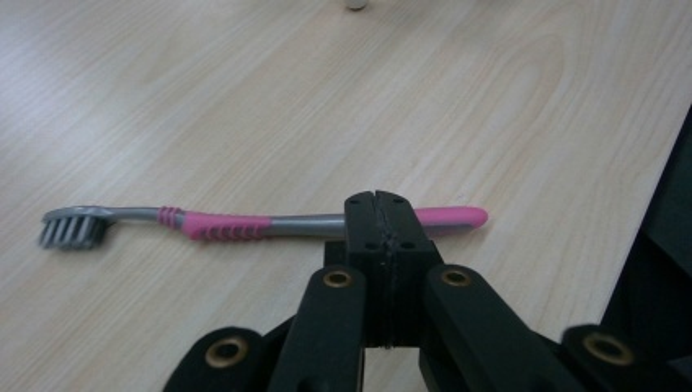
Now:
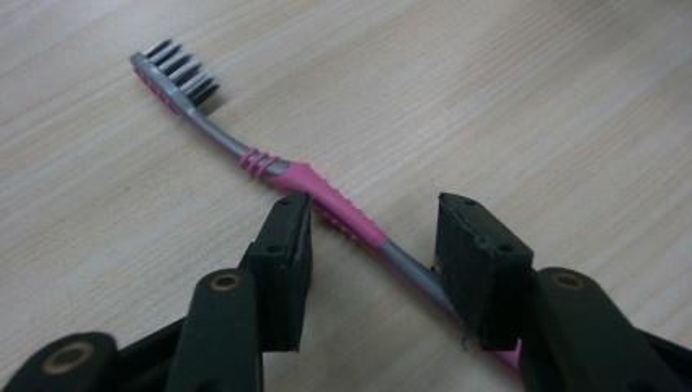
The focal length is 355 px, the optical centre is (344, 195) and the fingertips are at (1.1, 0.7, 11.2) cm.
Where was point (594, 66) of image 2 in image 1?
[403, 42]
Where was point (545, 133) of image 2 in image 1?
[381, 89]
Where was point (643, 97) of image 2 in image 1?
[441, 47]
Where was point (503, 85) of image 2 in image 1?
[345, 72]
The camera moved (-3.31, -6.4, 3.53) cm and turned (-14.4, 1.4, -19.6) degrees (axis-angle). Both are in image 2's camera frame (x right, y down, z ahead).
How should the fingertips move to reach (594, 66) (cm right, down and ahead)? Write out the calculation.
Same point in image 1: (403, 42)
Lens distortion: small
With the camera's turn undone = (403, 42) rotated by (14.4, -1.4, 19.6) degrees = (473, -42)
Shift in x = 473 − 594 = -121 px
Pixels from centre = 473 − 344 = 129 px
Depth = (focal length × move right − pixels from centre × move ahead) ÷ shift = (355 × (-3.31) − 129 × 3.53) ÷ (-121) = (-1175.05 − 455.37) ÷ (-121) = -1630.42 ÷ (-121) = 13.5 cm
Right of the camera = (x − centre x) × depth ÷ focal length = (594 − 344) × 13.5 ÷ 355 = 9.5 cm
Down from the camera = (y − centre y) × depth ÷ focal length = (66 − 195) × 13.5 ÷ 355 = -4.9 cm
Offset = (right, down, depth) − fingertips = (9.5, -4.9, 13.5) − (1.1, 0.7, 11.2) = (8.4, -5.6, 2.3) cm
Would the fingertips close on that exact spot? no
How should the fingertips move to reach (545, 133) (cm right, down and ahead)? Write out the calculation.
Same point in image 1: (381, 89)
Lens distortion: small
With the camera's turn undone = (381, 89) rotated by (14.4, -1.4, 19.6) degrees = (429, 4)
Shift in y = 4 − 133 = -129 px
Pixels from centre = 4 − 195 = -191 px
Depth = (focal length × move down − pixels from centre × move ahead) ÷ shift = (355 × (-6.4) − (-191) × 3.53) ÷ (-129) = (-2272 − (-674.23)) ÷ (-129) = -1597.77 ÷ (-129) = 12.4 cm
Right of the camera = (x − centre x) × depth ÷ focal length = (545 − 344) × 12.4 ÷ 355 = 7.0 cm
Down from the camera = (y − centre y) × depth ÷ focal length = (133 − 195) × 12.4 ÷ 355 = -2.2 cm
Offset = (right, down, depth) − fingertips = (7.0, -2.2, 12.4) − (1.1, 0.7, 11.2) = (5.9, -2.9, 1.2) cm
Would the fingertips close on that exact spot? no
